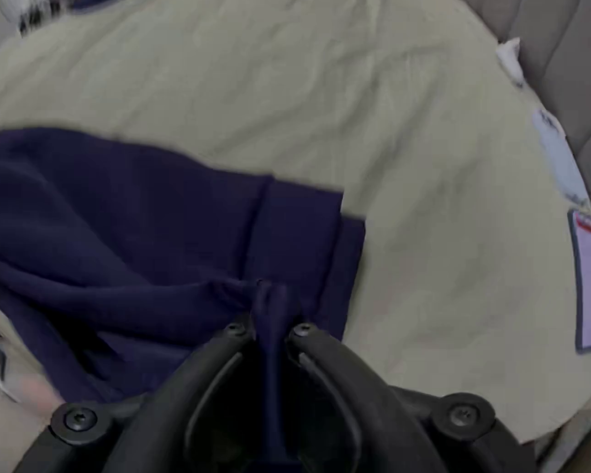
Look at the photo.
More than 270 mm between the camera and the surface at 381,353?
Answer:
No
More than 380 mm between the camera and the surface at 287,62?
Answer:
No
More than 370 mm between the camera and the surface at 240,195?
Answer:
No
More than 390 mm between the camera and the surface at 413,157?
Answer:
No
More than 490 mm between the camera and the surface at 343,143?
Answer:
No
